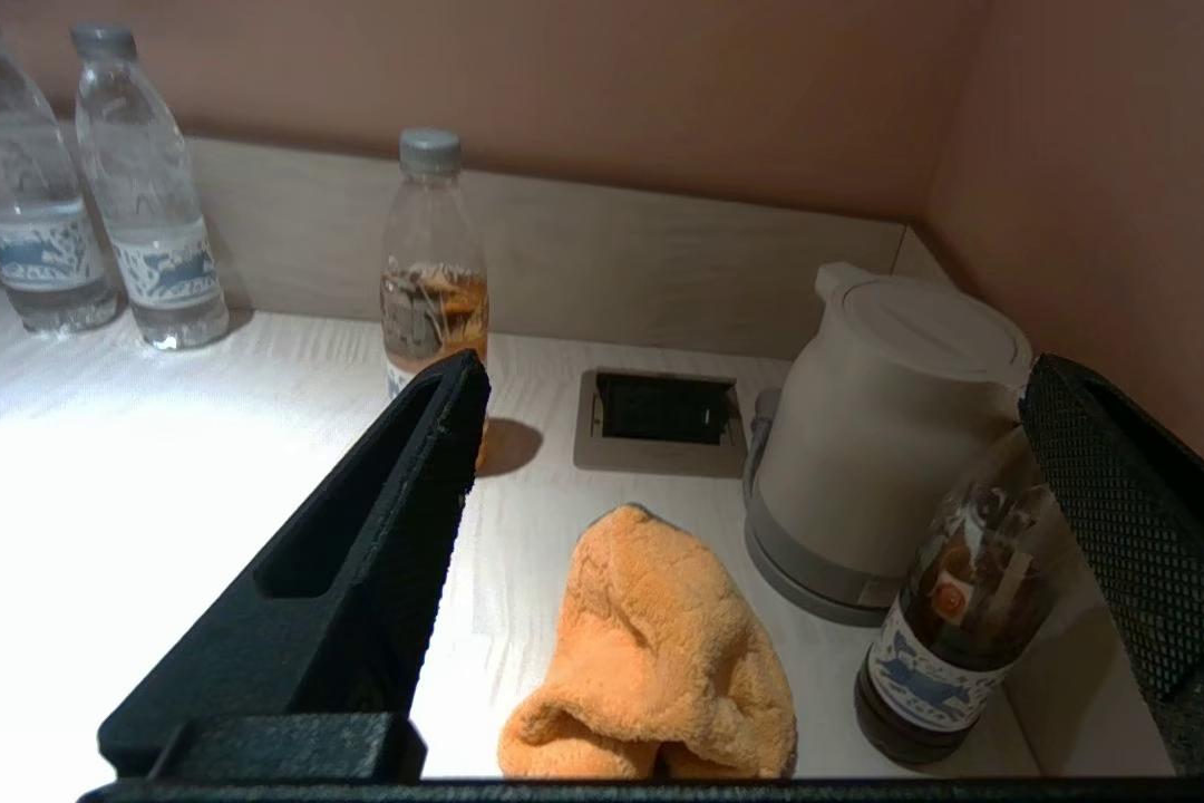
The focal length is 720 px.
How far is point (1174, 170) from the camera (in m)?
0.353
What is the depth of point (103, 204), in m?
0.510
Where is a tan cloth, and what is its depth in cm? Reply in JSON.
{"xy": [659, 698], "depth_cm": 29.6}
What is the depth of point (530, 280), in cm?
63.9
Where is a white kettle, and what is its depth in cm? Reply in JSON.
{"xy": [906, 377], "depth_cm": 36.4}
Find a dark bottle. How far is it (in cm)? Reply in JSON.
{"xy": [971, 609], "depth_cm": 31.4}
